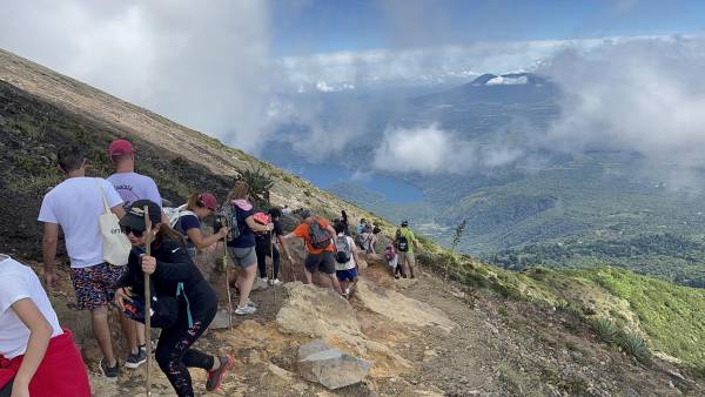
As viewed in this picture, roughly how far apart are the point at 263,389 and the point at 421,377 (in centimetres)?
322

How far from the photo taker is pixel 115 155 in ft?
20.9

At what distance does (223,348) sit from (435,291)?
31.6 ft

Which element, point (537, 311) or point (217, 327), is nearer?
point (217, 327)

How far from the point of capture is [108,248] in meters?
5.35

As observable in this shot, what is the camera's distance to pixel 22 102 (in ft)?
64.2

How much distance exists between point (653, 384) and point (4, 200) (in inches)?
665

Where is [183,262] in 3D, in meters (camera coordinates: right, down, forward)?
(-1.62, 0.61, 4.77)

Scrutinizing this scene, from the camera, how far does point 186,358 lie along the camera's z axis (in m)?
5.39

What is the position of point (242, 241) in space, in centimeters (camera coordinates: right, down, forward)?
(-190, 74, 860)

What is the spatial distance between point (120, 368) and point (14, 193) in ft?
20.5

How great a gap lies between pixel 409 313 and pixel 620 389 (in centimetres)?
572

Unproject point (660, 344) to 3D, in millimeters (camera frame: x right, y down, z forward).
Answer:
(19851, 9415, 31984)

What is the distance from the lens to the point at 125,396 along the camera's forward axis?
19.4 feet

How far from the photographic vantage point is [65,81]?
35938 millimetres

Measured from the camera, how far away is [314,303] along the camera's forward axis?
33.3ft

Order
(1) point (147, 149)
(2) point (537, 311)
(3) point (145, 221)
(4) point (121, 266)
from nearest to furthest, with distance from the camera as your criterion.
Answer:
(3) point (145, 221) → (4) point (121, 266) → (2) point (537, 311) → (1) point (147, 149)

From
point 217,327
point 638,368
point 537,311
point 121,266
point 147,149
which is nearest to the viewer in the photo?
point 121,266

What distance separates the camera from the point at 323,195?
39781 millimetres

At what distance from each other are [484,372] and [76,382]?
793 cm

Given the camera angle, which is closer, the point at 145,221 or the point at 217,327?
the point at 145,221

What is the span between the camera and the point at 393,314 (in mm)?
12195

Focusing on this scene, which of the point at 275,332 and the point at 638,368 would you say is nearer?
the point at 275,332
